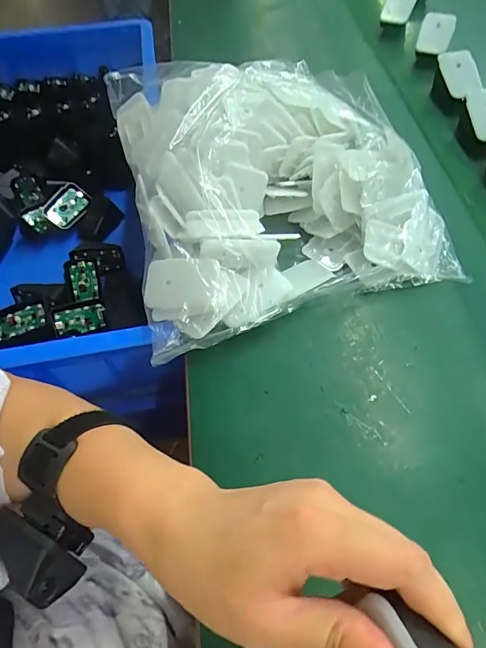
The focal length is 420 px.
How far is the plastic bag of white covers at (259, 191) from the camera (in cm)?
41.8
